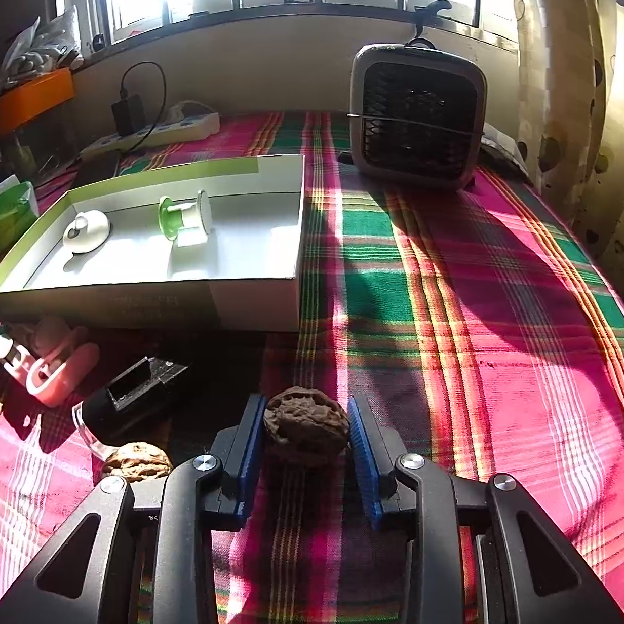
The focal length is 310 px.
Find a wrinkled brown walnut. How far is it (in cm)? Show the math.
Pixel: (307, 424)
Endpoints: (263, 420), (347, 434)
Apparent span = sqrt((347 - 263)^2 + (434 - 420)^2) = 85 px
Physical span ≈ 3.0 cm
Distance = focal length * physical span / apparent span = 310 * 3.0 / 85 = 10.9 cm
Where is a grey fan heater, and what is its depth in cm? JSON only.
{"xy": [417, 104], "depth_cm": 19.4}
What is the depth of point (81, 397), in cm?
13.0
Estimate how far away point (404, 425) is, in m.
0.123
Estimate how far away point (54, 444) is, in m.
0.112
